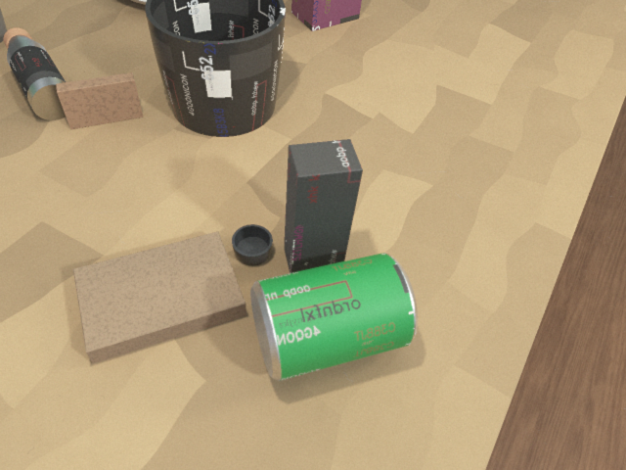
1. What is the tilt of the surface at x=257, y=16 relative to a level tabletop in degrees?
87°
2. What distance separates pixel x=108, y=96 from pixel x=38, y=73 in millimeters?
77mm
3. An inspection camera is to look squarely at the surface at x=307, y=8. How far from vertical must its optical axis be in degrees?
90°
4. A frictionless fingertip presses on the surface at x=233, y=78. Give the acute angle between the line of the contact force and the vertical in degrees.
87°
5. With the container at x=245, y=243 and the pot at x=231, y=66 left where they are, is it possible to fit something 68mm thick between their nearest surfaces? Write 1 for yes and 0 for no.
1
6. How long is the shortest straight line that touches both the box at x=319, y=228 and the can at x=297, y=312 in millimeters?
21mm
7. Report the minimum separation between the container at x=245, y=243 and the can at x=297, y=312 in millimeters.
47mm
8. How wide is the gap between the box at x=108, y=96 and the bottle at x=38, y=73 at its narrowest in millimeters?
9mm
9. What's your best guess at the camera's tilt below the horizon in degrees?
51°
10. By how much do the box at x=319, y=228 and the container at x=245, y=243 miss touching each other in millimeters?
11mm
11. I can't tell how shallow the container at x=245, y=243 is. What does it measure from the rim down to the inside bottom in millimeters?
13mm
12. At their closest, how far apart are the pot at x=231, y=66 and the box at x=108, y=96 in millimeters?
27mm
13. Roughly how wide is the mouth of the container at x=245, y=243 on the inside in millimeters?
32mm
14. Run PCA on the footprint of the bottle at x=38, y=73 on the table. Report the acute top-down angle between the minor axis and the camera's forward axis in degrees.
56°
